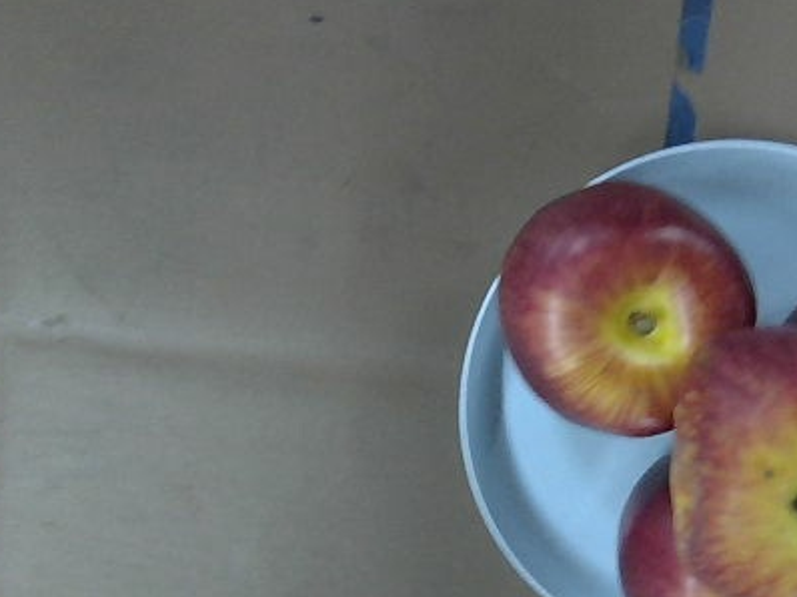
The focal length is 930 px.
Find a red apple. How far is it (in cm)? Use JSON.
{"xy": [617, 283], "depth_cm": 26.0}
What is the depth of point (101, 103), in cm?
31.9
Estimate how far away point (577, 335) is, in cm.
26.2
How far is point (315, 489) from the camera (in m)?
0.344
